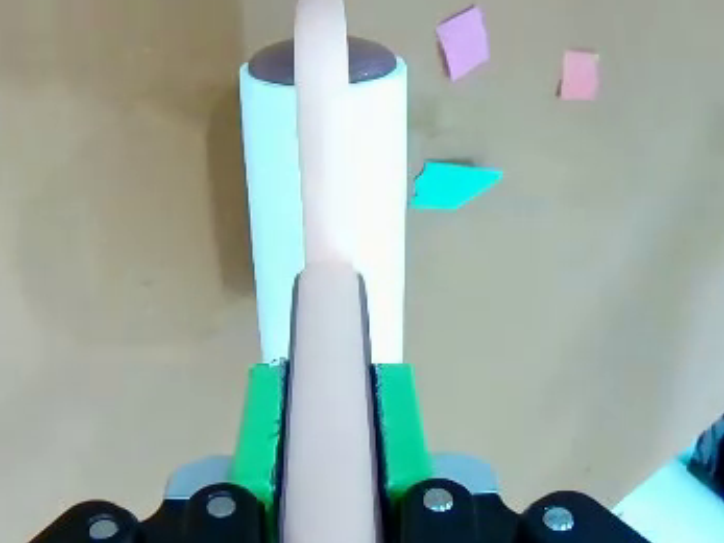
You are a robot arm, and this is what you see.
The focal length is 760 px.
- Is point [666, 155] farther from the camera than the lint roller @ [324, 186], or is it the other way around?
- Point [666, 155] is deeper.
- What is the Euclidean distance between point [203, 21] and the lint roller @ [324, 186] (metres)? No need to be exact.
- The distance is about 0.09m.
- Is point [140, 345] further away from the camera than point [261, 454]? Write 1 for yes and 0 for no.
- 1
